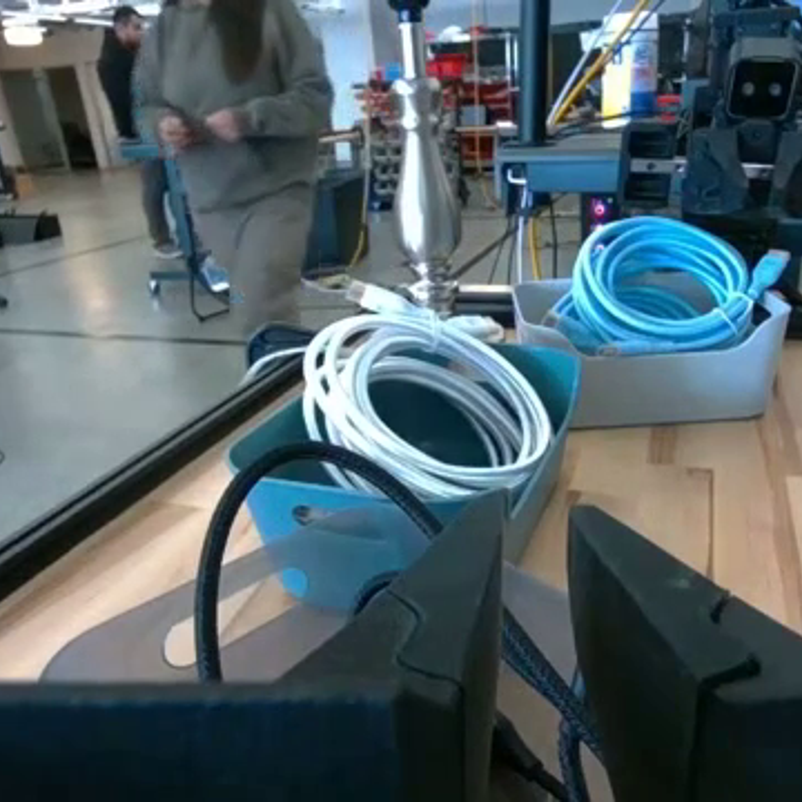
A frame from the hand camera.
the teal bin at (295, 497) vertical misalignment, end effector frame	4.3 inches down
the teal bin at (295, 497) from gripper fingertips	10.6 inches
